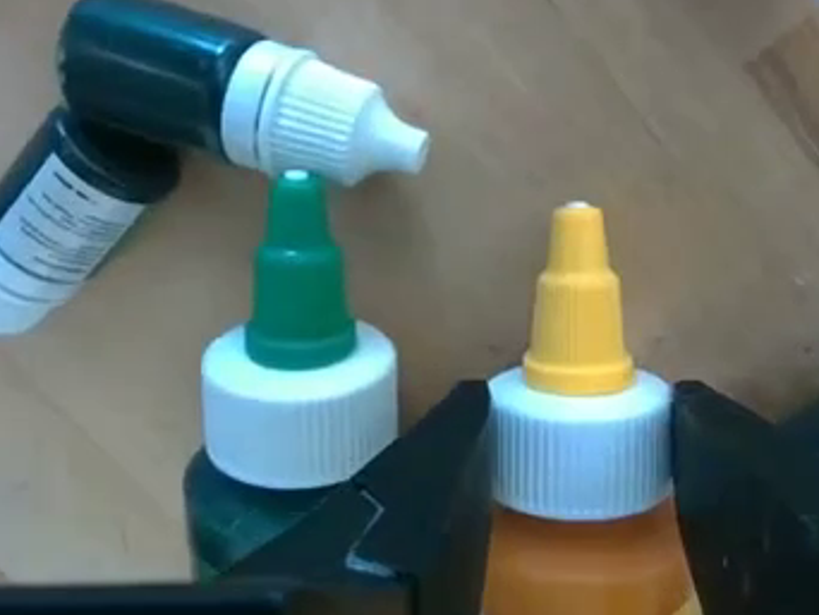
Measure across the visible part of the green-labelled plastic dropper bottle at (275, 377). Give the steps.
Actual size ≈ 2.5 cm
Edges: (201, 367), (395, 395)
Size in pixels = sqrt((395 - 201)^2 + (395 - 367)^2) = 196 px
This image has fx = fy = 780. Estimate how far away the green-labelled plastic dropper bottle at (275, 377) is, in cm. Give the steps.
Depth = focal length * actual size / size in pixels = 780 * 2.5 / 196 = 9.9 cm
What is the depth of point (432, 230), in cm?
11.5
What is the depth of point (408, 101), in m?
0.109
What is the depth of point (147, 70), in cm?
9.5
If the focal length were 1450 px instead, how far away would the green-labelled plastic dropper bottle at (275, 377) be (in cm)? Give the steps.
Depth = focal length * actual size / size in pixels = 1450 * 2.5 / 196 = 18.5 cm
